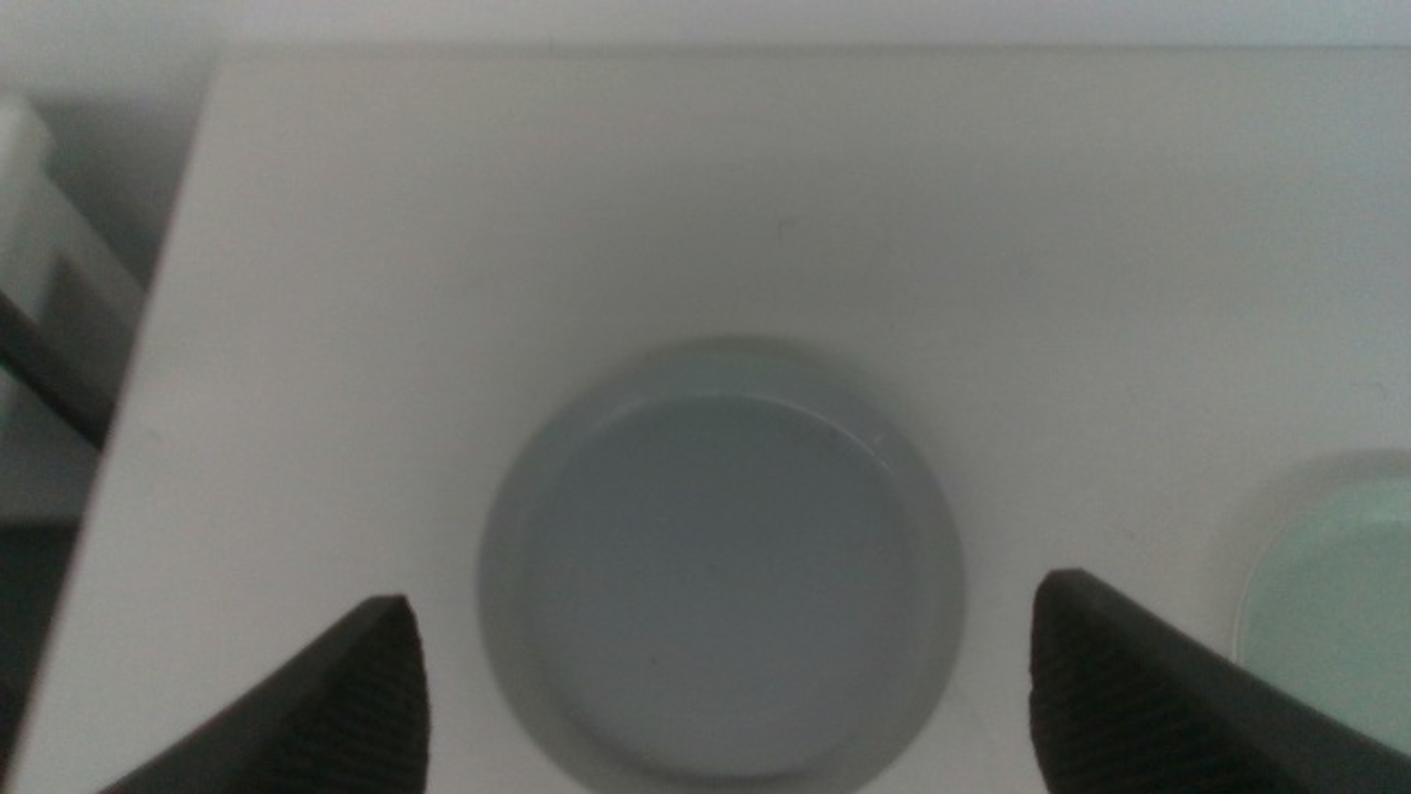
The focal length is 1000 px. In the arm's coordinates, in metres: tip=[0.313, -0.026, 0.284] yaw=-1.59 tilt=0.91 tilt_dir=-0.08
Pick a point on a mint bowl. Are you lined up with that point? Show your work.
Mint bowl: pixel (1337, 596)
Going straight down, the gripper lands: below the image
Error right in the image: about 0.258 m
Error up in the image: about 0.088 m
Image right, in the arm's axes = (cos(yaw), sin(yaw)) = (cos(-1.59), sin(-1.59)) = (-0.019, -1.000)
Image up, in the arm's axes = (-sin(yaw), cos(yaw)) = (1.000, -0.019)
Move = error right * image right + error up * image up = 0.258 * (-0.019, -1.000) + 0.088 * (1.000, -0.019) = (0.083, -0.260) m
Goal = tip + move = (0.313, -0.026) + (0.083, -0.260) = (0.396, -0.286) m
Length of the move = sqrt(0.083^2 + (-0.260)^2) = 0.273 m
Lined up (within 0.02 m)? 0.273 >= 0.02, so no
